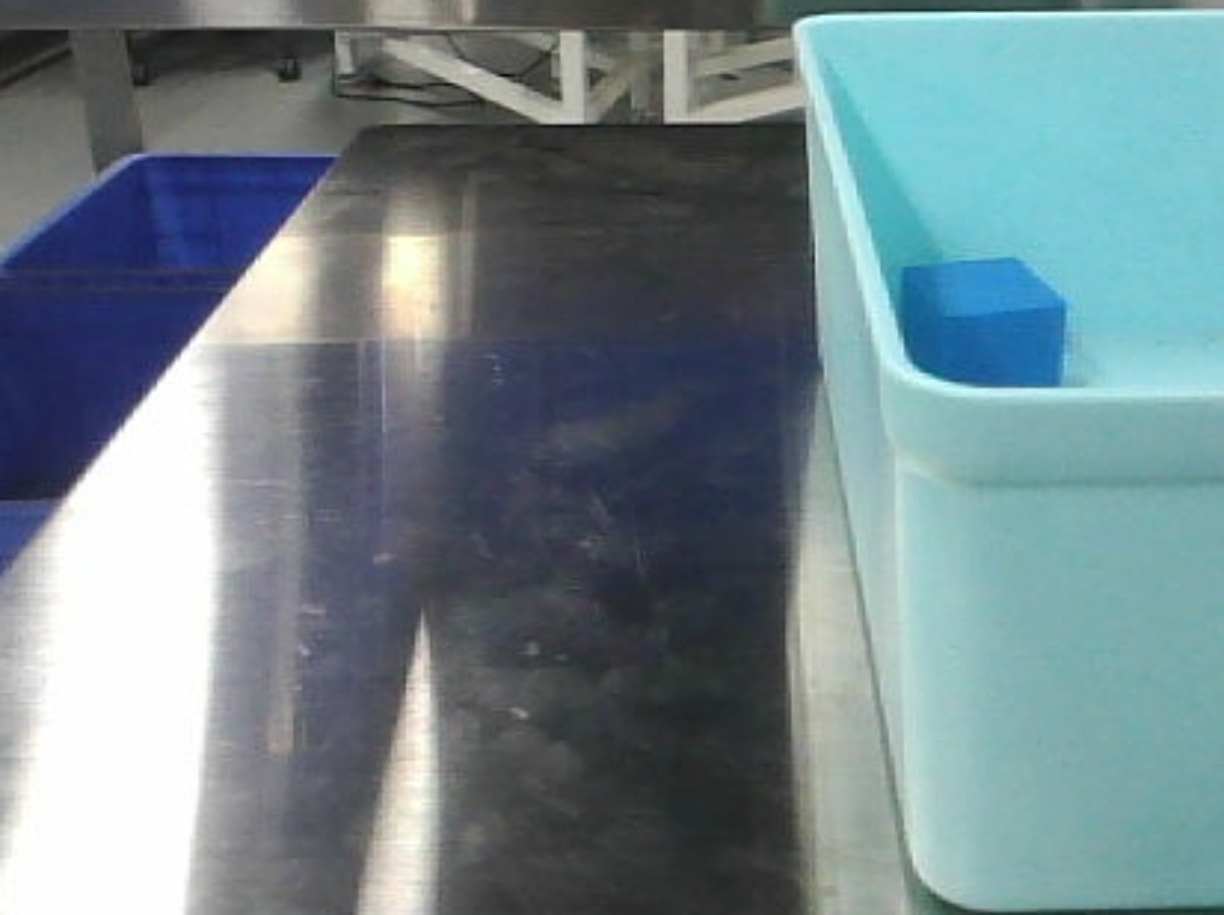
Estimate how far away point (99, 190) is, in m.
1.376
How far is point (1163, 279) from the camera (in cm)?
43.7
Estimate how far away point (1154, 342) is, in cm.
44.0
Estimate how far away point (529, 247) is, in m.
0.683
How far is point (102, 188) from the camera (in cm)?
138.0
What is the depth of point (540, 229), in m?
0.689
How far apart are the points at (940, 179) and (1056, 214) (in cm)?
3.6
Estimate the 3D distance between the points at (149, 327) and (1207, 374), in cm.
90.8
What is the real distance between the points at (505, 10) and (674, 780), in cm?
44.1
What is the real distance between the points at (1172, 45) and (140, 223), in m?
1.209
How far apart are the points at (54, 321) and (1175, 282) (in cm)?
94.7
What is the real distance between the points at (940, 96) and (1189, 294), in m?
0.098
